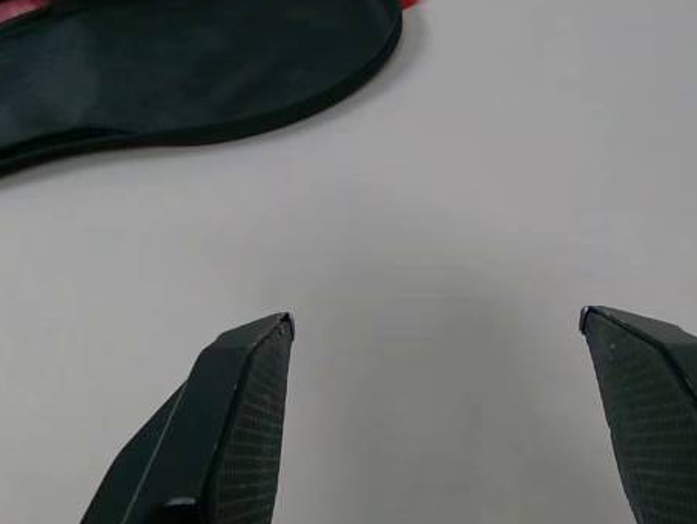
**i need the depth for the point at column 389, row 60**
300 mm

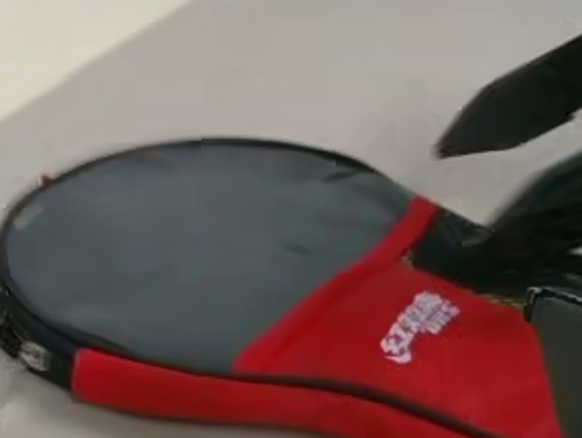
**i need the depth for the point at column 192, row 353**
263 mm

